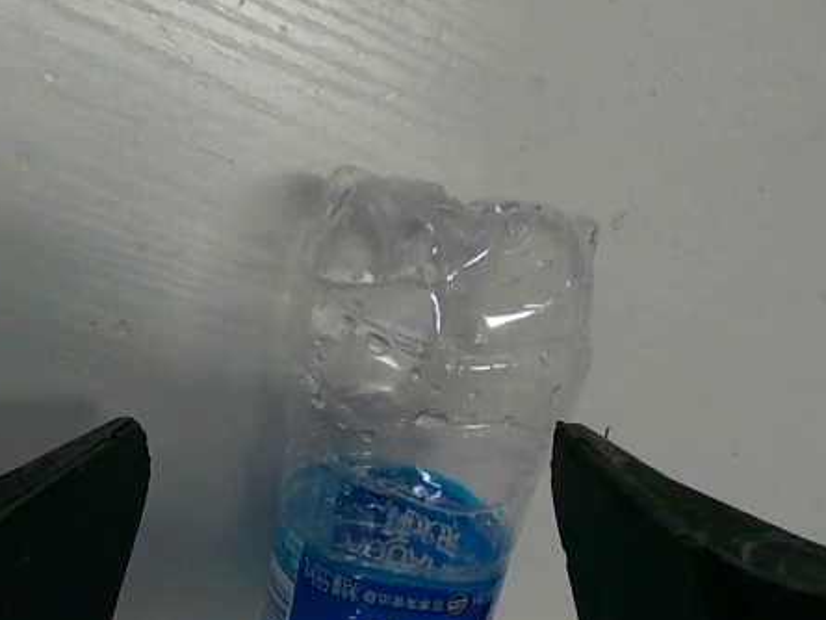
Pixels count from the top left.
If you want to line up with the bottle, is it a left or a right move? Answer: Right.
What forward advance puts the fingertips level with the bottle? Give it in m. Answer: About 0.050 m.
